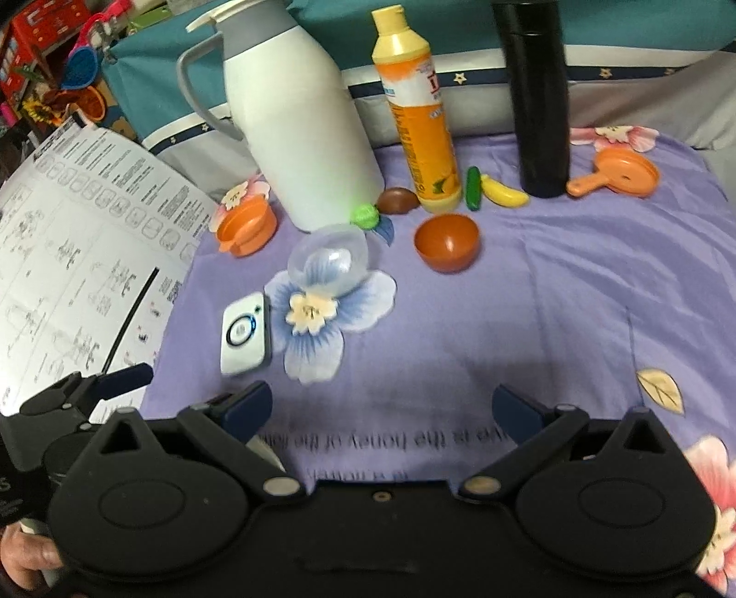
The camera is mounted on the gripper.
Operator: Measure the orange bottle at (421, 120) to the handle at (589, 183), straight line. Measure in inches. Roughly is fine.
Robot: My estimate is 8 inches.
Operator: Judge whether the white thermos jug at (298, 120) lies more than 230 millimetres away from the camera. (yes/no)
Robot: yes
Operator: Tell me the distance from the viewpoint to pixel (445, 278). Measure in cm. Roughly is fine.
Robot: Somewhere near 34 centimetres.
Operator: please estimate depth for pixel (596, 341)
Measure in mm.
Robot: Roughly 250 millimetres.
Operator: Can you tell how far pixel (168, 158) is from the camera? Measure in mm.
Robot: 568 millimetres or so.
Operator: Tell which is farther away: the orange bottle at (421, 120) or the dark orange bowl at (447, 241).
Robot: The farther one is the dark orange bowl.
